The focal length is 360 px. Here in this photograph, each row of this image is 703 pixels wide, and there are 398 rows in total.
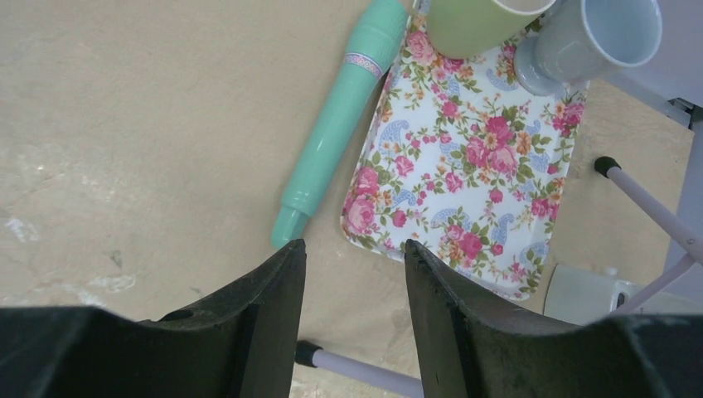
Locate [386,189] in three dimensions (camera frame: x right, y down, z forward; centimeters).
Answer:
(2.7, -1.4, 33.6)

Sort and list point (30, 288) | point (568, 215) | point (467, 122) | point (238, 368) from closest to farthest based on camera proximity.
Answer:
point (238, 368) < point (30, 288) < point (467, 122) < point (568, 215)

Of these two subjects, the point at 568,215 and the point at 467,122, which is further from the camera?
the point at 568,215

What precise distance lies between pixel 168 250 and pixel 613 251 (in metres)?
0.458

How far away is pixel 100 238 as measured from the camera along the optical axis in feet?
0.913

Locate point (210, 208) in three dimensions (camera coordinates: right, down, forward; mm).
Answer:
(-124, 4, 300)

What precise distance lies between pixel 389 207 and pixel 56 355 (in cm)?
30.9

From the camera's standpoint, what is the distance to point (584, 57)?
0.991ft

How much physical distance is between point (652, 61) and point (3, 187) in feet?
2.113

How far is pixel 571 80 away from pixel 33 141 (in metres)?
0.465

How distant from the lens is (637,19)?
0.316 meters

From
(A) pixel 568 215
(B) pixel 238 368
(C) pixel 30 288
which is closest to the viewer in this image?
(B) pixel 238 368

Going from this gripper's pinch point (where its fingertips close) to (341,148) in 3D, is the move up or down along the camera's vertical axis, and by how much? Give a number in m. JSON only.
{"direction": "up", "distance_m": 0.072}

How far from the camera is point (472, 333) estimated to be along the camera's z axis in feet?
0.213

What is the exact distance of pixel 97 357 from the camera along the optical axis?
0.036m

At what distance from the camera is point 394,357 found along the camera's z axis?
13.09 inches

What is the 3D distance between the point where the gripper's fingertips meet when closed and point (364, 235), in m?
0.180

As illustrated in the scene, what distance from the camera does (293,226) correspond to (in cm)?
29.1

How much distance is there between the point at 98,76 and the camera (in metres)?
0.284

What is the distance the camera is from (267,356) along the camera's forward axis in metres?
0.086

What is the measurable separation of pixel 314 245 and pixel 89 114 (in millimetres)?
207

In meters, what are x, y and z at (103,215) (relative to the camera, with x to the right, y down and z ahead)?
(-0.200, 0.009, 0.279)

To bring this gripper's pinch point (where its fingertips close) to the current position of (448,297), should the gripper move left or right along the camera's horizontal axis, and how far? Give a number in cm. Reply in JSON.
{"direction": "right", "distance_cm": 2.3}

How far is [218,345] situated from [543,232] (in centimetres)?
37.6

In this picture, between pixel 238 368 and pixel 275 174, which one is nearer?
pixel 238 368

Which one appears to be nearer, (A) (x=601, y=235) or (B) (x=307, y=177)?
(B) (x=307, y=177)

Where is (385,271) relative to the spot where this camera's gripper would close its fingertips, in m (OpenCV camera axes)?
(0.028, 0.037, 0.187)
